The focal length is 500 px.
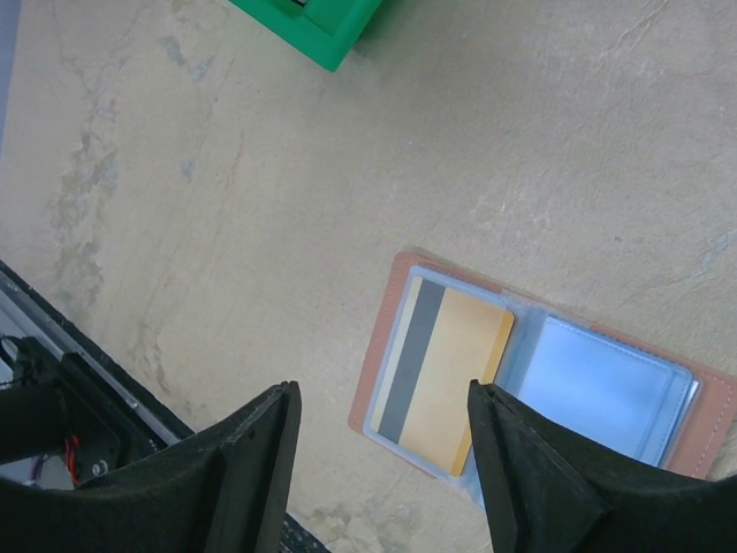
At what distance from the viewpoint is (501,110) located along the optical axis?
0.236m

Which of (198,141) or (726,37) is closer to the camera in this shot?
(726,37)

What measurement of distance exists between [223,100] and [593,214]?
0.259 meters

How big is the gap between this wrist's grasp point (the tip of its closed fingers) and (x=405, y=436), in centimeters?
11.8

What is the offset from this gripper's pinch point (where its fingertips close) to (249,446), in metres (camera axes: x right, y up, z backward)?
(-0.027, -0.004, 0.053)

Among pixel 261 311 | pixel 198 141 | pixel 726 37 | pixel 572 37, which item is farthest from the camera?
pixel 198 141

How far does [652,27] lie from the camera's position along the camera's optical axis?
19.8 cm

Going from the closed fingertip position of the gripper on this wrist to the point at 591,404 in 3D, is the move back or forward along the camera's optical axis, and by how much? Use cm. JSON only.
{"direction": "forward", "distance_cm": 5.1}

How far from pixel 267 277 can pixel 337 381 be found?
3.32 inches

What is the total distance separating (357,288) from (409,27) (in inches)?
5.64

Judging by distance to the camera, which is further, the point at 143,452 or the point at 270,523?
the point at 143,452

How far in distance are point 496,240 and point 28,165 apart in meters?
0.516

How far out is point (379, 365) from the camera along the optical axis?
275 mm

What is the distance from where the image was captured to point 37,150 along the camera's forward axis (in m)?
0.518

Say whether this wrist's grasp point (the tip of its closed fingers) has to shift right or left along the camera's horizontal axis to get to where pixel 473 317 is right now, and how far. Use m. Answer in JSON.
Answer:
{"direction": "right", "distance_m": 0.044}

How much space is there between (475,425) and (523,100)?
0.519 feet

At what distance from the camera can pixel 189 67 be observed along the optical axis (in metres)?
0.374

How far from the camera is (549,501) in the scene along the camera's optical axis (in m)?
0.074

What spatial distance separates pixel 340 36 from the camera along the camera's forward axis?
249 millimetres

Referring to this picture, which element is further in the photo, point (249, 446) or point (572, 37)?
point (572, 37)

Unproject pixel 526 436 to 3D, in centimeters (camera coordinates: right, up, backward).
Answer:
(2.9, -3.0, -9.1)

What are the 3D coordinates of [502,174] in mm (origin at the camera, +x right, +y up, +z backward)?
(64, 48, -236)

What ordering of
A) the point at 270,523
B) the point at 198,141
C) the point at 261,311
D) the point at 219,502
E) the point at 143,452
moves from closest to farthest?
the point at 219,502, the point at 270,523, the point at 261,311, the point at 198,141, the point at 143,452

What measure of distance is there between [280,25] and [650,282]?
8.20 inches

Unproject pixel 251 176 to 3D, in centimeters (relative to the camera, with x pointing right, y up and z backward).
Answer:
(-7.7, 6.6, -33.6)

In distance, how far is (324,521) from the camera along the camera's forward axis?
30.0 centimetres

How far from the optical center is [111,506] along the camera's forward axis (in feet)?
0.162
